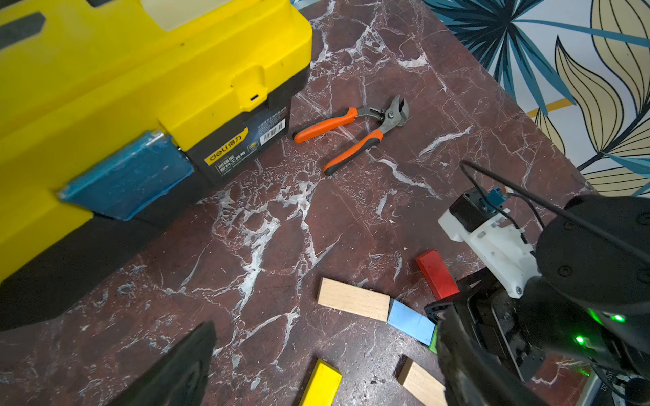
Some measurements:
Which side of the fingers is the red block located at (x=434, y=269) on, and how far over? (in cm)
right: 15.0 centimeters

How big is the sideways gap from the hand to the yellow toolbox located at (x=123, y=76), and which way? (in cm)
left: 11.5 centimeters

Estimate the straight-line distance from the gripper tips to the light-blue block located at (x=407, y=320). (in cm)
approx. 23.5 centimeters

What forward advance puts the fingertips level with the yellow toolbox located at (x=123, y=76)? (in cm)
approx. 8.4 centimeters

In the approach direction, what's the distance between the fingertips and the red block located at (x=434, y=269)? (in cm)
approx. 17.5 centimeters

